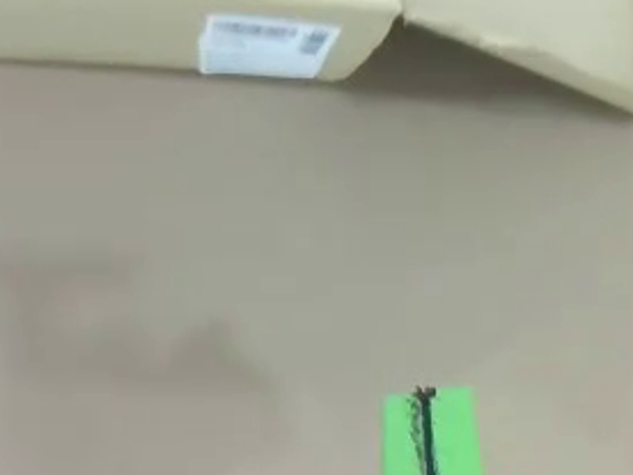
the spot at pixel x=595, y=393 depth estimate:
41.7 cm.
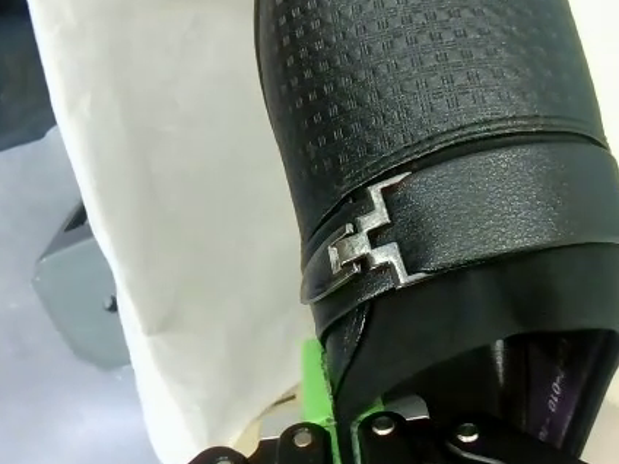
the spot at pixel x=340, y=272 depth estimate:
11.9 cm.
